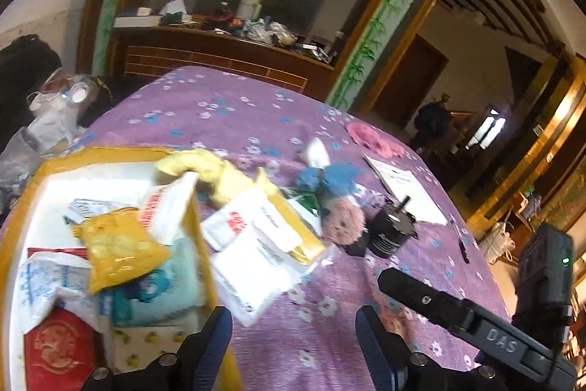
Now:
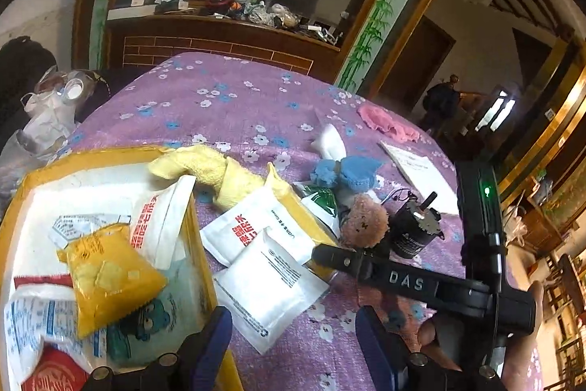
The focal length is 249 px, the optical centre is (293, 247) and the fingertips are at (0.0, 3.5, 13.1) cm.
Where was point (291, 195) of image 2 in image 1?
[279, 195]
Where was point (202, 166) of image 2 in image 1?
[203, 166]
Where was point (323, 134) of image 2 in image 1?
[310, 146]
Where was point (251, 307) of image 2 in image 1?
[238, 286]
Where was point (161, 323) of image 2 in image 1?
[162, 287]
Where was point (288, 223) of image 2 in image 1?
[275, 217]
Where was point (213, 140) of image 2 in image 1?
[212, 147]
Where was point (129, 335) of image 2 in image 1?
[132, 300]
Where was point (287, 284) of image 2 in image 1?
[271, 267]
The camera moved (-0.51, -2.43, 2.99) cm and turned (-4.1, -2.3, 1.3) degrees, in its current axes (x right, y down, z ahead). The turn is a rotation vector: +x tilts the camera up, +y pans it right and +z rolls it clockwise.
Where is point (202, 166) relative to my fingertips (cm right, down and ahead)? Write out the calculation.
In image 1: (203, 166)
Lens distortion: small
Corrected for the turn = (203, 166) rotated by (4.1, 2.3, -1.3) degrees = (210, 149)
Disparity in y = 149 - 166 = -17 px
Pixels from centre = 149 - 247 = -98 px
Depth = (focal length × move down - pixels from centre × move ahead) / disparity = (249 × (-2.43) - (-98) × 2.99) / (-17) = (-605.07 - (-293.02)) / (-17) = -312.05 / (-17) = 18.4 cm
Right of the camera ≈ -7.4 cm
Down from the camera ≈ -6.5 cm
Offset = (right, down, depth) - fingertips = (-7.4, -6.5, 18.4) - (0.0, 3.5, 13.1) = (-7.4, -10.0, 5.3) cm
Between the fingers? no
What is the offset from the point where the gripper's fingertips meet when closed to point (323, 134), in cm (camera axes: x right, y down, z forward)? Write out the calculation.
In image 1: (310, 146)
Lens distortion: too large to triangulate
Estimated depth ≈ 29.8 cm
Right of the camera ≈ 3.9 cm
Down from the camera ≈ -14.6 cm
Offset = (right, down, depth) - fingertips = (3.9, -14.6, 29.8) - (0.0, 3.5, 13.1) = (3.9, -18.1, 16.7) cm
Between the fingers? no
